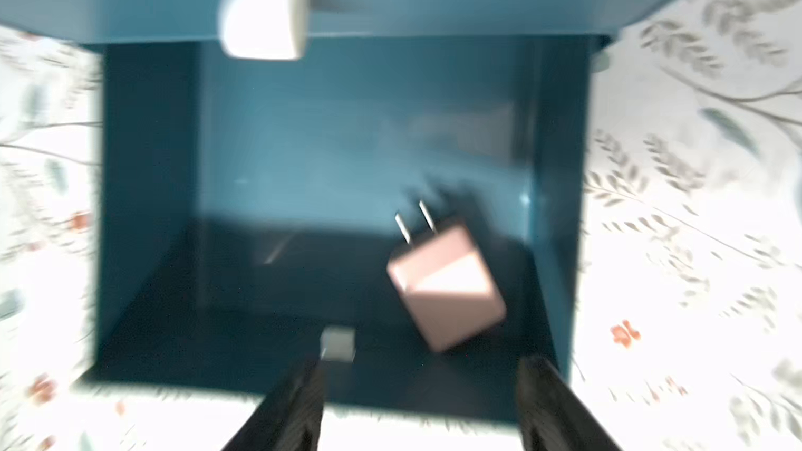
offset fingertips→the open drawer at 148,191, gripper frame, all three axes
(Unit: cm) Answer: left 12.9, up 0.8, forward 7.9
